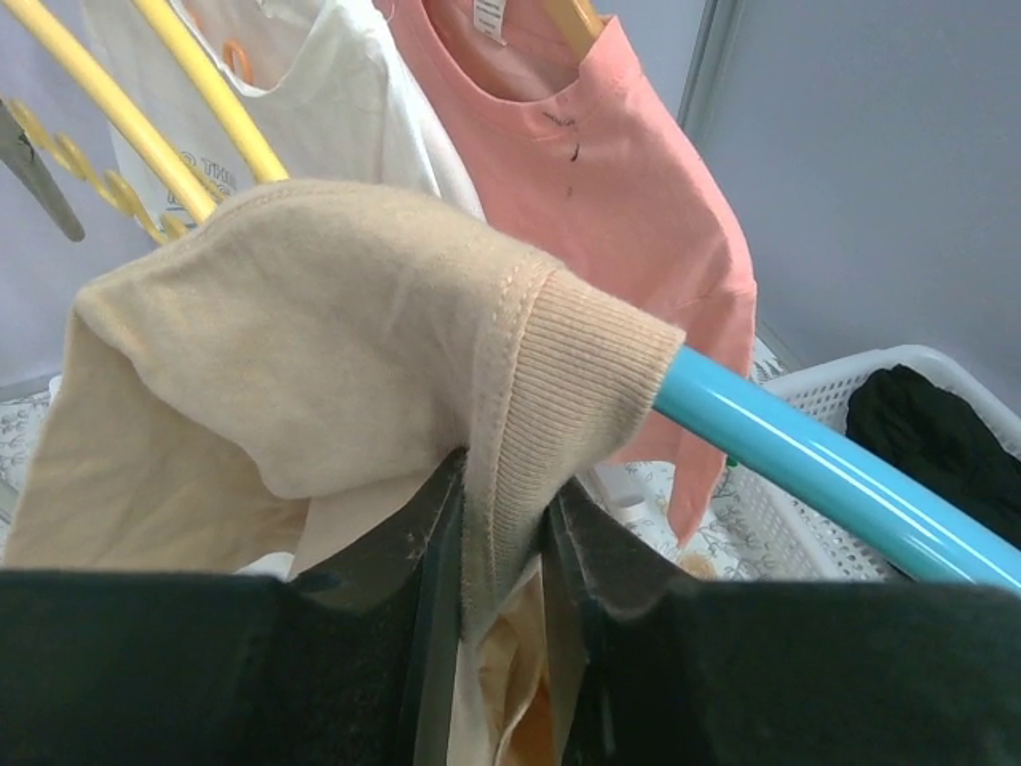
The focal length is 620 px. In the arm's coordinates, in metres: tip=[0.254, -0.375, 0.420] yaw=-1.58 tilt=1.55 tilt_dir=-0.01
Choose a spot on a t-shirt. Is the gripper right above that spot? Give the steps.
T-shirt: at (586, 171)
Spot straight below the gripper: (498, 469)
Error right in the image ≈ 0.051 m
Error up in the image ≈ 0.241 m
Image right, in the arm's axes = (cos(yaw), sin(yaw)) = (cos(-1.58), sin(-1.58)) = (-0.009, -1.000)
Image up, in the arm's axes = (-sin(yaw), cos(yaw)) = (1.000, -0.009)
Move = error right × image right + error up × image up = 0.051 × (-0.009, -1.000) + 0.241 × (1.000, -0.009) = (0.241, -0.053) m
Target = tip + move = (0.254, -0.375) + (0.241, -0.053) = (0.495, -0.428) m
Length of the move = √(0.241² + (-0.053)²) = 0.247 m
Lined up (within 0.02 m)? 0.247 ≥ 0.02, so no
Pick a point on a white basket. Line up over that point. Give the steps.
White basket: at (814, 549)
Spot straight below the gripper: (498, 469)
Error right in the image ≈ 0.255 m
Error up in the image ≈ 0.119 m, ignoring height (the point only appears below the landing spot because of the viewpoint)
Image right, in the arm's axes = (cos(yaw), sin(yaw)) = (cos(-1.58), sin(-1.58)) = (-0.009, -1.000)
Image up, in the arm's axes = (-sin(yaw), cos(yaw)) = (1.000, -0.009)
Move = error right × image right + error up × image up = 0.255 × (-0.009, -1.000) + 0.119 × (1.000, -0.009) = (0.117, -0.256) m
Target = tip + move = (0.254, -0.375) + (0.117, -0.256) = (0.371, -0.631) m
Length of the move = √(0.117² + (-0.256)²) = 0.281 m
Already lined up (within 0.02 m)? 0.281 ≥ 0.02, so no
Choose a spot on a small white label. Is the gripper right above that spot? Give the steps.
Small white label: at (484, 24)
Spot straight below the gripper: (498, 469)
Error right in the image ≈ -0.012 m
Error up in the image ≈ 0.328 m
Image right, in the arm's axes = (cos(yaw), sin(yaw)) = (cos(-1.58), sin(-1.58)) = (-0.009, -1.000)
Image up, in the arm's axes = (-sin(yaw), cos(yaw)) = (1.000, -0.009)
Move = error right × image right + error up × image up = -0.012 × (-0.009, -1.000) + 0.328 × (1.000, -0.009) = (0.328, 0.009) m
Target = tip + move = (0.254, -0.375) + (0.328, 0.009) = (0.582, -0.366) m
Length of the move = √(0.328² + 0.009²) = 0.328 m
Lined up (within 0.02 m)? 0.328 ≥ 0.02, so no
